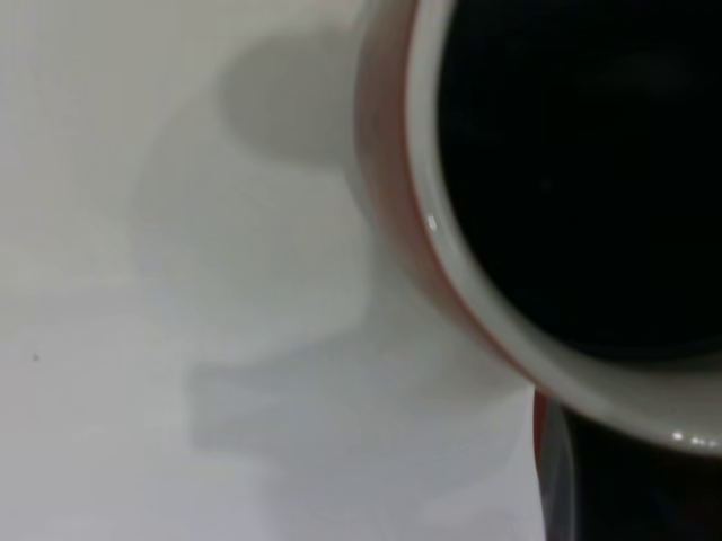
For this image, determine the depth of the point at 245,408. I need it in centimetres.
Depth: 19.1 centimetres.
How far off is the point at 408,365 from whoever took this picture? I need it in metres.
It's about 0.187 metres away.
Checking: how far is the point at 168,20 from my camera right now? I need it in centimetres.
Approximately 17.1 centimetres.
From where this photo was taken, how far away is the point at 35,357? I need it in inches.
I'd estimate 7.5 inches.
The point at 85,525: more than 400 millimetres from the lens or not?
no
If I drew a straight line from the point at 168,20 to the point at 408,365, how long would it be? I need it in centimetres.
The distance is about 10.7 centimetres.
